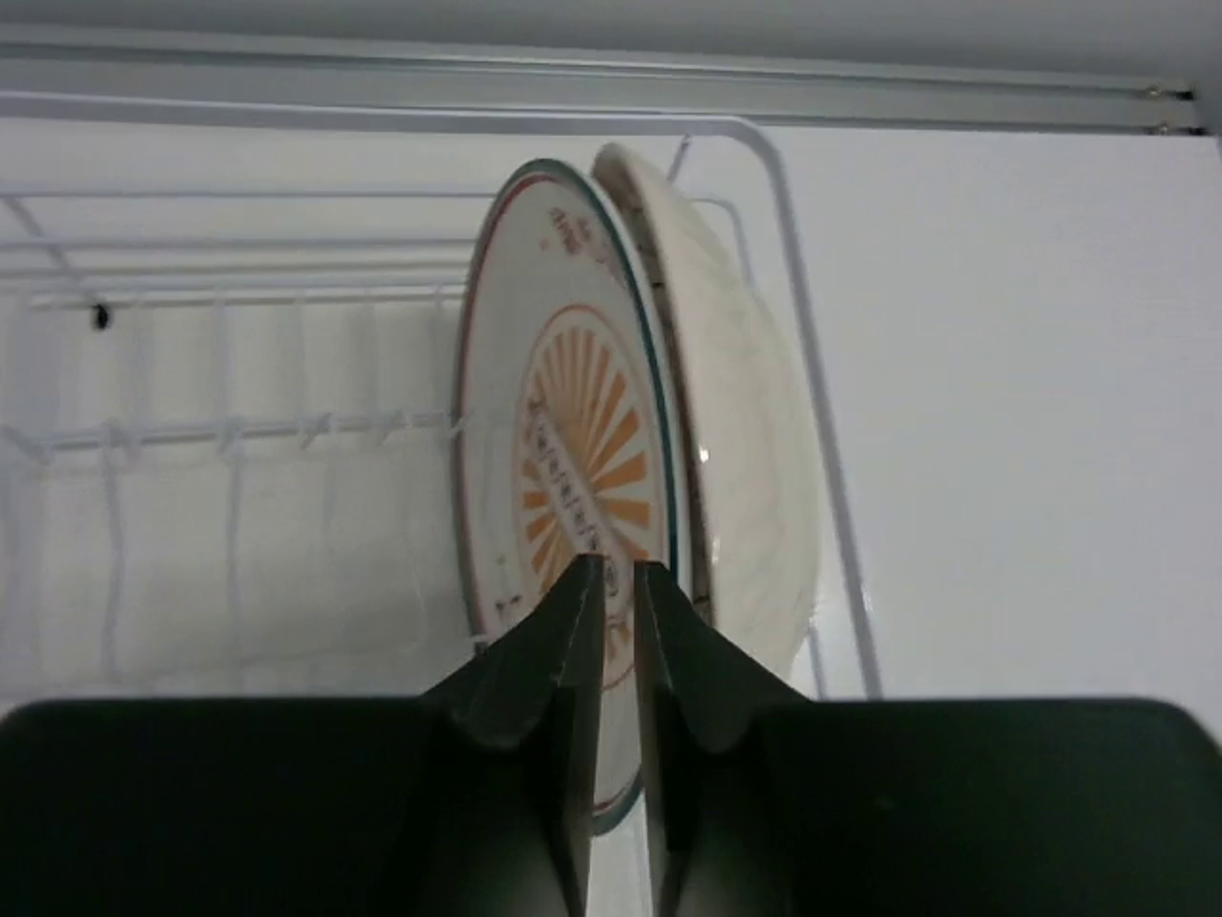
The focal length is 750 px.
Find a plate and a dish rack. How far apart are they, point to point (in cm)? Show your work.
Plate: at (745, 405), depth ≈ 15.1 cm
Dish rack: at (226, 430), depth ≈ 32.3 cm
Difference across the image ≈ 19.7 cm
Depth difference = 32.3 − 15.1 = 17.2 cm
Straight-line distance = √(difference across the image² + depth difference²) = √(19.7² + 17.2²) = 26.2 cm
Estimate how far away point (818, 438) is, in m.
0.389
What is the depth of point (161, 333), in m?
0.327
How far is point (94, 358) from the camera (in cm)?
31.9
